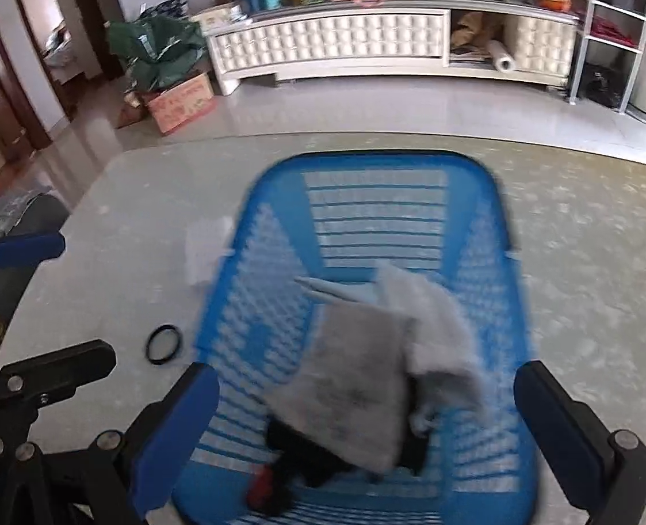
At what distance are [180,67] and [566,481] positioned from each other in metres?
1.86

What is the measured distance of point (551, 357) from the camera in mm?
265

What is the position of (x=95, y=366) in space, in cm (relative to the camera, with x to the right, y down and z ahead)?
(-9.3, 4.1, 11.7)

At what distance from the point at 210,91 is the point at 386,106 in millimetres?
892

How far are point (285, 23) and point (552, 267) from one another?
62.05 inches

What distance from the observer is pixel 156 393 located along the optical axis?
0.32 m

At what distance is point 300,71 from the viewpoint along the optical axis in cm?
155.6

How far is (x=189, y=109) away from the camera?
1567mm

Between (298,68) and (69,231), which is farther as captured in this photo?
(298,68)

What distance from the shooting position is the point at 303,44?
1.44 metres

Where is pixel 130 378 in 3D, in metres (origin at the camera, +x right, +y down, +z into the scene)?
(-0.215, 0.125, 0.333)

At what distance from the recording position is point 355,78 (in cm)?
158.0

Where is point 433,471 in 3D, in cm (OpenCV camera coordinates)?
(8.1, 16.3, 22.9)

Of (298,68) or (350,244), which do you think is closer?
(350,244)

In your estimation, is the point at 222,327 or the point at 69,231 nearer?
the point at 222,327

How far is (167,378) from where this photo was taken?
327 millimetres

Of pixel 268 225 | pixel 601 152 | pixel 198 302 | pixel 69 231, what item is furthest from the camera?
pixel 601 152

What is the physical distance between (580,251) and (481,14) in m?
1.66

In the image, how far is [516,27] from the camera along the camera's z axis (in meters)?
1.17

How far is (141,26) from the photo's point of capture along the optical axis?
130.7 cm

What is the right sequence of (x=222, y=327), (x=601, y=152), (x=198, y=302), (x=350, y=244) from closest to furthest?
(x=222, y=327) < (x=350, y=244) < (x=198, y=302) < (x=601, y=152)

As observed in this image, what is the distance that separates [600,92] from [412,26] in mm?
1002

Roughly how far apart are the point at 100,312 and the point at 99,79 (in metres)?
4.02
